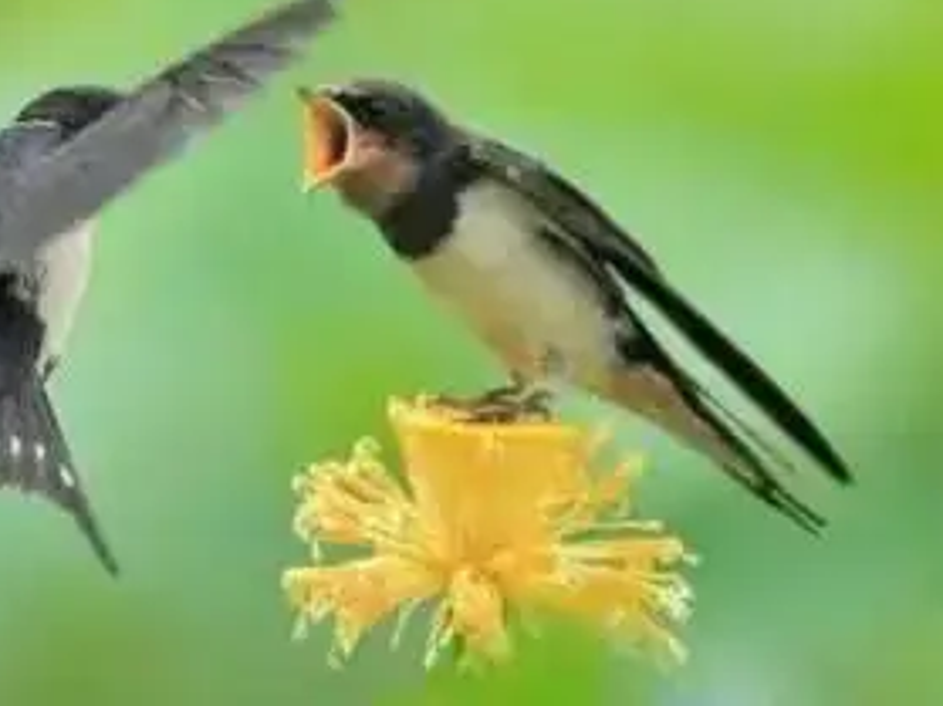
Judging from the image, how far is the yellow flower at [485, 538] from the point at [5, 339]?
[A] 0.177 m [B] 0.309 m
A
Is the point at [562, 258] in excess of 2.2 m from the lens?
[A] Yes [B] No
B
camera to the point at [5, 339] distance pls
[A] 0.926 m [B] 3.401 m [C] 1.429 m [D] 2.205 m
C
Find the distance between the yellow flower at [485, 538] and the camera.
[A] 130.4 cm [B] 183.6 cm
A
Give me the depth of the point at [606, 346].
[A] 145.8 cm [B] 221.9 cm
A
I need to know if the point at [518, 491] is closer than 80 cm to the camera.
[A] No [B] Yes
A
